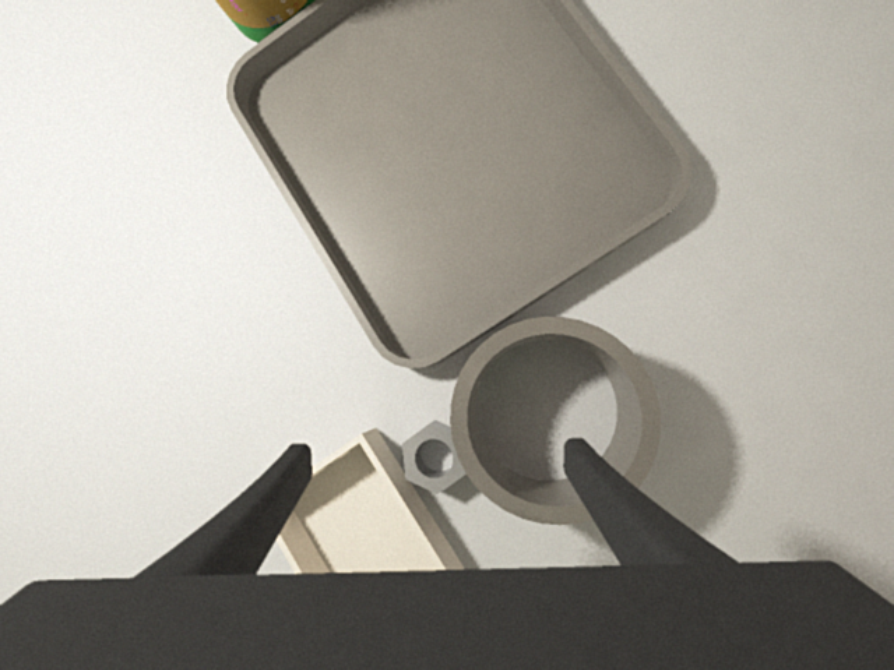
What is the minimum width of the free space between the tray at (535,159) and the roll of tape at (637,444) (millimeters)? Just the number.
6
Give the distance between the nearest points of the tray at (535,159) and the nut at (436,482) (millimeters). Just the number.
30
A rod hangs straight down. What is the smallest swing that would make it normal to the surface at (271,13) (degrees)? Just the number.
90
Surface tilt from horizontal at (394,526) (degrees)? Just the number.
0
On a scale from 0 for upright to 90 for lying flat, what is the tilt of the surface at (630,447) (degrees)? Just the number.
1
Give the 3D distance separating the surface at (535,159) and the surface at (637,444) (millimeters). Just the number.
161
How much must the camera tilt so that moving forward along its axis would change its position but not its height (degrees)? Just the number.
81
